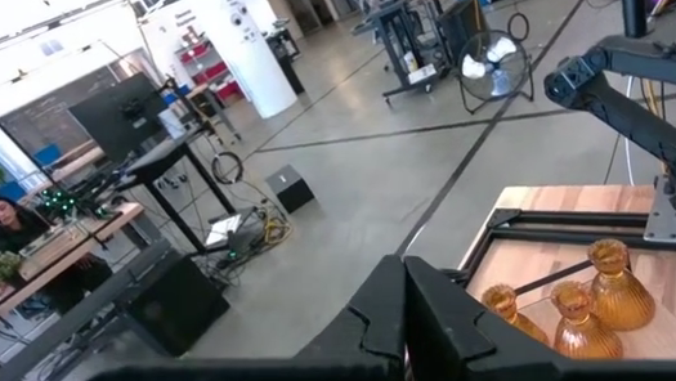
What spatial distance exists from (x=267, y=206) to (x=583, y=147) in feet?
8.542

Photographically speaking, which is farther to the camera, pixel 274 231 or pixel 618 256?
pixel 274 231

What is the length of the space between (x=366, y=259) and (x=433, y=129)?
1.664m

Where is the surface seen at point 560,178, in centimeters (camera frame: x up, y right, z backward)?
(7.3, 132.9, -239.7)

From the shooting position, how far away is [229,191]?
4607 millimetres

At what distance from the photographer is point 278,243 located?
133.18 inches

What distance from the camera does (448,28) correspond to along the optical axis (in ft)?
14.619

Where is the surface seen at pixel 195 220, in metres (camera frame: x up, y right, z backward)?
(-0.307, -1.431, -4.283)

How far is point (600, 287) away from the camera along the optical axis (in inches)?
17.65

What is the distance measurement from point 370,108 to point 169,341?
136.56 inches

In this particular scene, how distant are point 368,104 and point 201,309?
337.1cm

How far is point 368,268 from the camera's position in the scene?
100.40 inches

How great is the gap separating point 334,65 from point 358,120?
2405 millimetres

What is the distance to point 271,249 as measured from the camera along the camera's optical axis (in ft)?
11.056

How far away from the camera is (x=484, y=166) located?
113.42 inches

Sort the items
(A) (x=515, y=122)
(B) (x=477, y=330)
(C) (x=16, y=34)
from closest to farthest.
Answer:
(B) (x=477, y=330)
(A) (x=515, y=122)
(C) (x=16, y=34)

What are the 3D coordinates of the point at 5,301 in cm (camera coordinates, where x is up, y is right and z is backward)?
(-60.7, -180.2, -235.1)

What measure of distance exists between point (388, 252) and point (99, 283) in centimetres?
196.1

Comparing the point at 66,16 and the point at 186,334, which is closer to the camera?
the point at 186,334

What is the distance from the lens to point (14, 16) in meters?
4.812

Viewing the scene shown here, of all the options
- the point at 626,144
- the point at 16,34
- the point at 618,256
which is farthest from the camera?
the point at 16,34

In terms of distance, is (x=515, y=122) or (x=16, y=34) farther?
(x=16, y=34)

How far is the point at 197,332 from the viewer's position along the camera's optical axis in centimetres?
273.9
